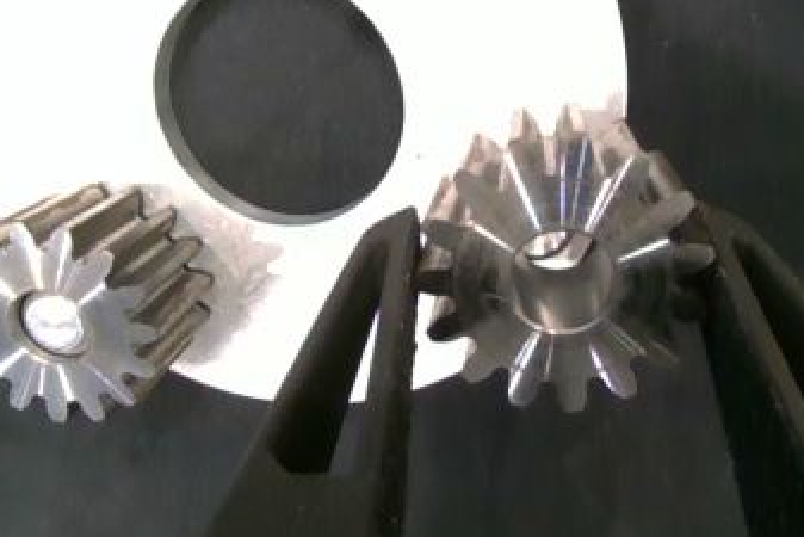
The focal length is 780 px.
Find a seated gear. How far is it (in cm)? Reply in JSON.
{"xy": [72, 325], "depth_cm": 14.5}
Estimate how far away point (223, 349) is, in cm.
17.7
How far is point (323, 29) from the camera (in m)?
0.16
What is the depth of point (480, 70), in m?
0.15
